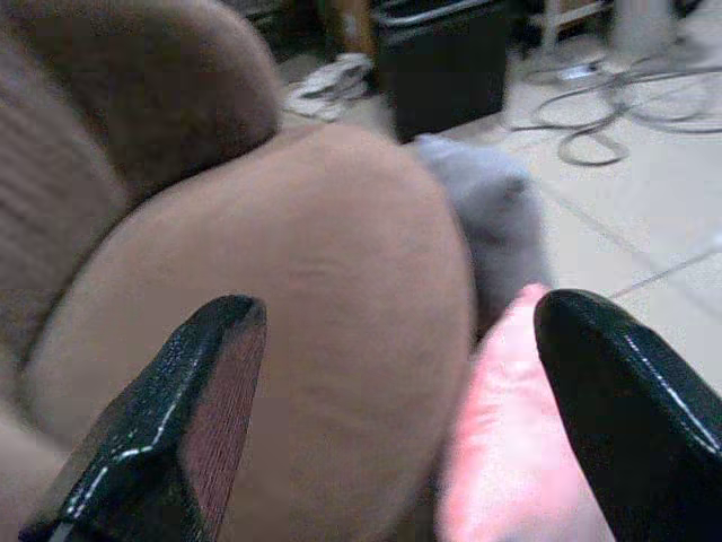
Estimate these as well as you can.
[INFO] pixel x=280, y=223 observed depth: 57.4cm
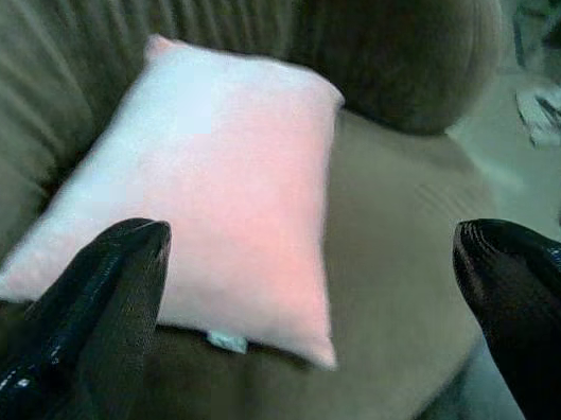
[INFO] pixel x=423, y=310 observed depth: 49.2cm
